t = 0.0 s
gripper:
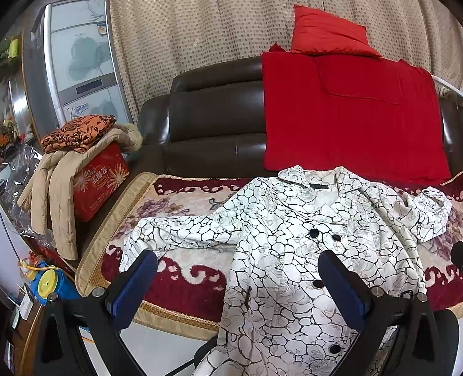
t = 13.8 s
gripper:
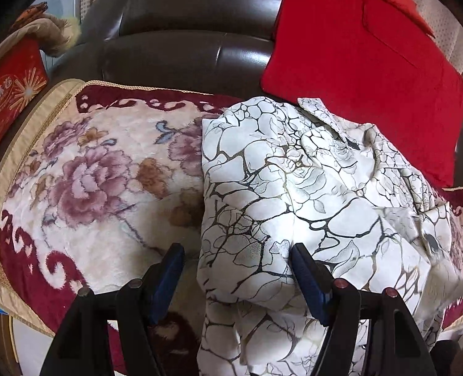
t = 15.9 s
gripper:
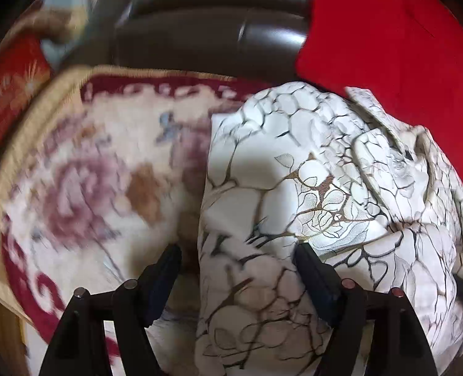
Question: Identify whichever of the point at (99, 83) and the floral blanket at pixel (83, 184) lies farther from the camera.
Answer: The point at (99, 83) is more distant.

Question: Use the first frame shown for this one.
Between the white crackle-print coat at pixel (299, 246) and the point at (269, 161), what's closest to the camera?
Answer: The white crackle-print coat at pixel (299, 246), it seems.

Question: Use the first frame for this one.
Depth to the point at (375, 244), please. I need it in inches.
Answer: Close to 12.9 inches.

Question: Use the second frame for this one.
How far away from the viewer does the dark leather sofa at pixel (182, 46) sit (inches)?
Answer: About 13.6 inches from the camera.

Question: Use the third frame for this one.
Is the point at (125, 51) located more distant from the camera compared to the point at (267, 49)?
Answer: Yes.

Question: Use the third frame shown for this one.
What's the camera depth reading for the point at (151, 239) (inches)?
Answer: That's 5.2 inches.

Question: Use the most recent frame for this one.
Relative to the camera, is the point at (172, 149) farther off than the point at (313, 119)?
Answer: Yes.

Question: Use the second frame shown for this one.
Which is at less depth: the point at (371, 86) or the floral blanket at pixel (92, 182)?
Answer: The floral blanket at pixel (92, 182) is in front.

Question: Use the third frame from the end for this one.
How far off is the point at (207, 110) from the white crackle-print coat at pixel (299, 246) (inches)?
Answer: It comes to 26.3 inches.

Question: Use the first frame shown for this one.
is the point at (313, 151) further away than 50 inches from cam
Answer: No.

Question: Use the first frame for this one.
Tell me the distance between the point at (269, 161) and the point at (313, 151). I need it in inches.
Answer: It's about 6.7 inches.

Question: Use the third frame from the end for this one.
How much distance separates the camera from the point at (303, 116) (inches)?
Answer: The depth is 25.4 inches.

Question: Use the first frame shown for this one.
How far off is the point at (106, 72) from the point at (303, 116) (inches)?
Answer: Around 45.2 inches.

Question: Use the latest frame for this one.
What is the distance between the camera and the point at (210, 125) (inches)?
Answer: Looks like 8.0 inches.

